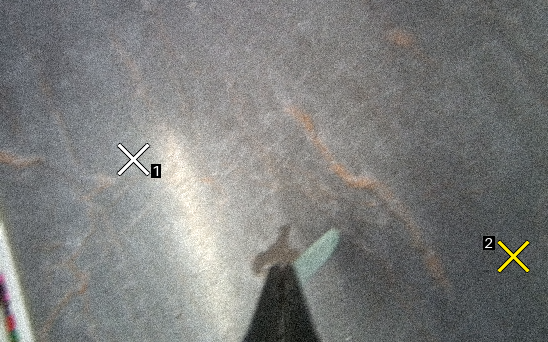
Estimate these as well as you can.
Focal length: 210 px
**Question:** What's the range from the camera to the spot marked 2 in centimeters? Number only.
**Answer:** 15.7

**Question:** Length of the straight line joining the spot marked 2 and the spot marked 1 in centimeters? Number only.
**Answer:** 29.7

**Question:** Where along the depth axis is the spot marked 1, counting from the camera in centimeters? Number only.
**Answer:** 17.4

